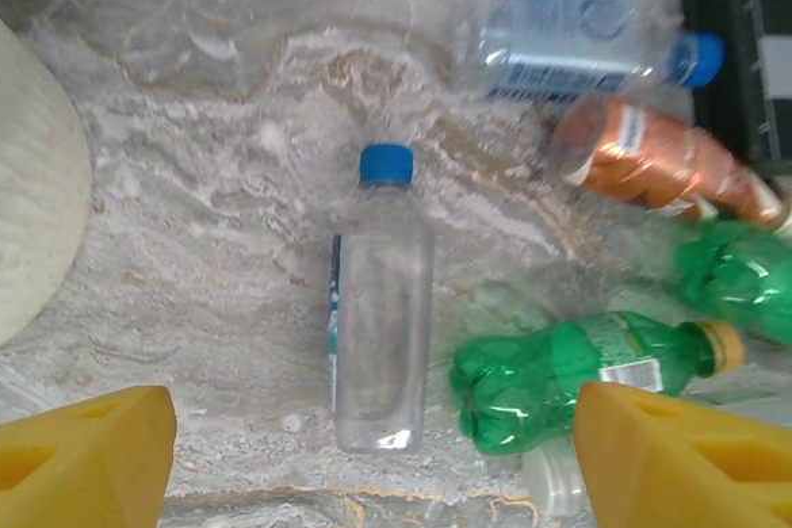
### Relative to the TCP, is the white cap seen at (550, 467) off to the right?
yes

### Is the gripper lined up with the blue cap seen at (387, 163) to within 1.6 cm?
no

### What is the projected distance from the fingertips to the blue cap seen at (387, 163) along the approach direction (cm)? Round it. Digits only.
21

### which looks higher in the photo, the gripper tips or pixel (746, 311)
pixel (746, 311)

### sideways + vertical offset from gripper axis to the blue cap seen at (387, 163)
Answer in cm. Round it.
right 1, then down 3

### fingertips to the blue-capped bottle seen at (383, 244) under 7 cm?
no

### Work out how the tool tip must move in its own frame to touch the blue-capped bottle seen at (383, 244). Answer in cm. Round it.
right 1, then down 6, then forward 17

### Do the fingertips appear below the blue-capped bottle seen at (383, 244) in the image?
yes

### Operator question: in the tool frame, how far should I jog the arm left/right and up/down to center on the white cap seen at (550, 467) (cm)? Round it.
right 9, then down 17

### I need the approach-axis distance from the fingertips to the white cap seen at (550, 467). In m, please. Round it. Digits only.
0.12

